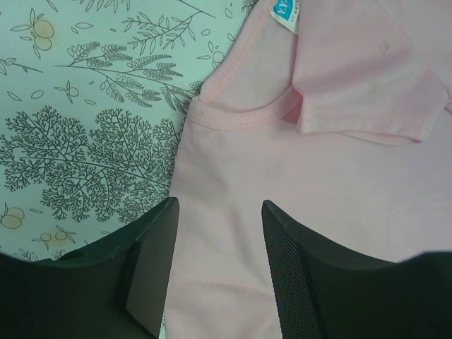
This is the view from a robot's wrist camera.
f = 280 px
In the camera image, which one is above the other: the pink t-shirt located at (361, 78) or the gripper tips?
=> In the camera image, the pink t-shirt located at (361, 78) is above the gripper tips.
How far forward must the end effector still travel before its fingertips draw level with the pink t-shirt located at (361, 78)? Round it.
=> The pink t-shirt located at (361, 78): 5 inches.
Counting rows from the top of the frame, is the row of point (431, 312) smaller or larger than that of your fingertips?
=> The row number is larger for point (431, 312).
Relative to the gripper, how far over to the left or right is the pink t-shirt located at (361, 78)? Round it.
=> Should be 5 inches right.
